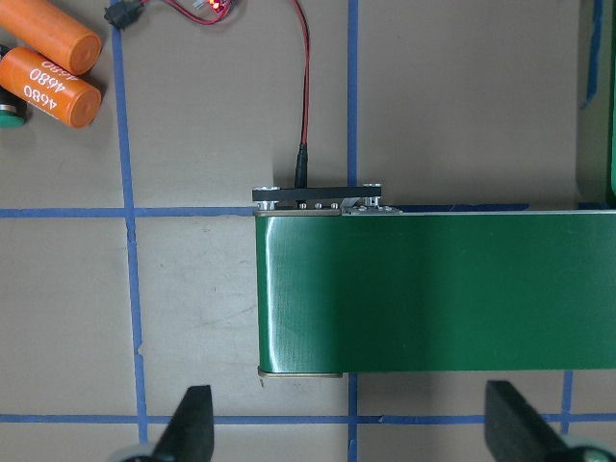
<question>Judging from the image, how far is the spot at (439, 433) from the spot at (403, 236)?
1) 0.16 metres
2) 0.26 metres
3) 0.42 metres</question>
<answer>2) 0.26 metres</answer>
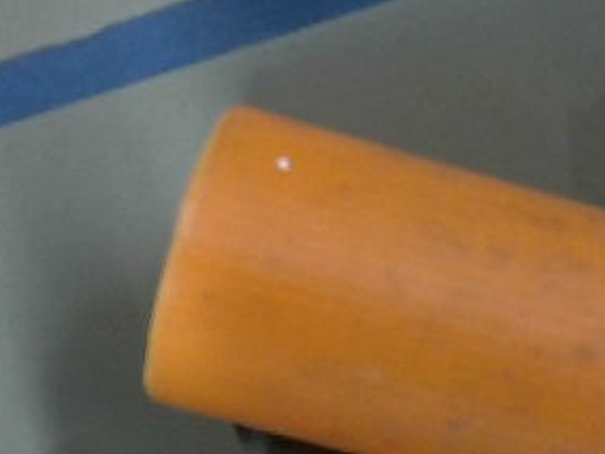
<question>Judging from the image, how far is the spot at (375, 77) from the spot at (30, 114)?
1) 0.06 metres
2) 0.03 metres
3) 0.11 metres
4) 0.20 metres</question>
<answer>1) 0.06 metres</answer>
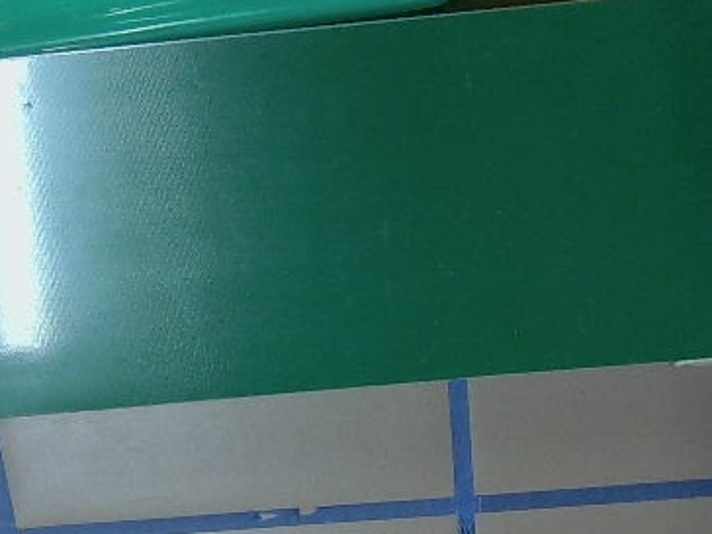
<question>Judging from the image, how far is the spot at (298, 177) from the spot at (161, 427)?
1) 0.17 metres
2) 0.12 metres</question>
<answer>1) 0.17 metres</answer>
